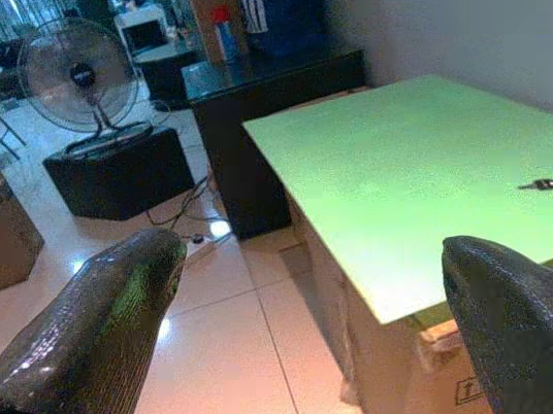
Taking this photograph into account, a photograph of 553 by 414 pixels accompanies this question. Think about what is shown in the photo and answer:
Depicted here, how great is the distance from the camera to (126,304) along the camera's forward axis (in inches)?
2.81

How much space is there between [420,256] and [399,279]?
0.136ft

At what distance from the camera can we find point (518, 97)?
2.447 ft

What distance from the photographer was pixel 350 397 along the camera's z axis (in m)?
0.887

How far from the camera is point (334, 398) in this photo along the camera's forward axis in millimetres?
898

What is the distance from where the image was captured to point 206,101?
1.164 meters

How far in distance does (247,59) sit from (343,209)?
99.6 centimetres

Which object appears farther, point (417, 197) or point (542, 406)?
point (417, 197)

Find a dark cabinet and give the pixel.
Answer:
[251, 92]

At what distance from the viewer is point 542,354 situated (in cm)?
6.5

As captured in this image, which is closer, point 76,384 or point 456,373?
point 76,384

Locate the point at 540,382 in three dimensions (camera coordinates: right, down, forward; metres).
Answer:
(0.042, 0.028, 0.065)

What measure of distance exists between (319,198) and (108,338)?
528mm

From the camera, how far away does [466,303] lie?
0.088m

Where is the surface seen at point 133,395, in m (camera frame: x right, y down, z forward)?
(-0.026, 0.035, 0.076)

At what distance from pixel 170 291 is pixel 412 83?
912mm

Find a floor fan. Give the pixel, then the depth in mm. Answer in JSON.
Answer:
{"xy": [77, 76], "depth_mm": 1570}

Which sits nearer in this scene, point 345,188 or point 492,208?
point 492,208

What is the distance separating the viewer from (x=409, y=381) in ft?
1.682
